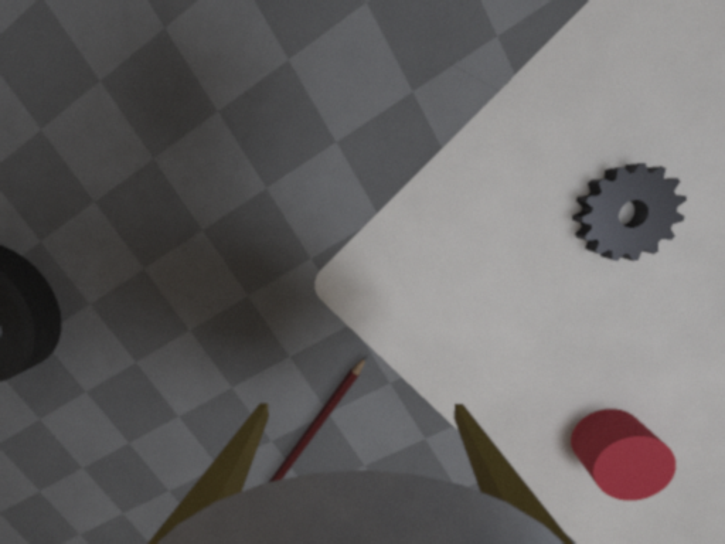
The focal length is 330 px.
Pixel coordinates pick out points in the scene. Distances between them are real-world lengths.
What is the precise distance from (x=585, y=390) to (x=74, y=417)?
345 mm

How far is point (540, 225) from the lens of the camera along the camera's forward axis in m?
0.182

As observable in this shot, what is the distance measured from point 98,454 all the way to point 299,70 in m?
0.296

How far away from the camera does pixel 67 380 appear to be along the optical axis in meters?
0.228

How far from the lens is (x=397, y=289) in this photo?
19.6 cm

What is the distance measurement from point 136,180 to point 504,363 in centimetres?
24.5

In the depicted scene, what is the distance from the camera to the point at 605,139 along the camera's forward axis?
0.170 meters

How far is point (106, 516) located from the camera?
255 millimetres

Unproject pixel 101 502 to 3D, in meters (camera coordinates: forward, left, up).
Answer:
(0.252, 0.200, -0.176)

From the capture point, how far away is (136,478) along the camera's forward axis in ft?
0.802

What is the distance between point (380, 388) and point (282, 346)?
0.069 metres

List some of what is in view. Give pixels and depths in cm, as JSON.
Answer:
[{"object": "gear", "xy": [646, 216], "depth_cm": 16.9}, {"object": "pencil", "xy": [319, 421], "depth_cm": 21.4}, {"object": "cap", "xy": [622, 455], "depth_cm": 18.5}]

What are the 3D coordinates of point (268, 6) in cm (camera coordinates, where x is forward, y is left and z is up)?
(16.6, 4.7, 13.4)

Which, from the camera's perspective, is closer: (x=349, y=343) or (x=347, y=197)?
(x=347, y=197)

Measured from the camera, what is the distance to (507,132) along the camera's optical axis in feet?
0.565

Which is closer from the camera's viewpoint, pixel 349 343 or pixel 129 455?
pixel 349 343

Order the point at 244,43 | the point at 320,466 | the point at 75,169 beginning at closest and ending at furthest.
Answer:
the point at 244,43, the point at 75,169, the point at 320,466

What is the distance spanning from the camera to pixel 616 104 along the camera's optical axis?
0.544ft
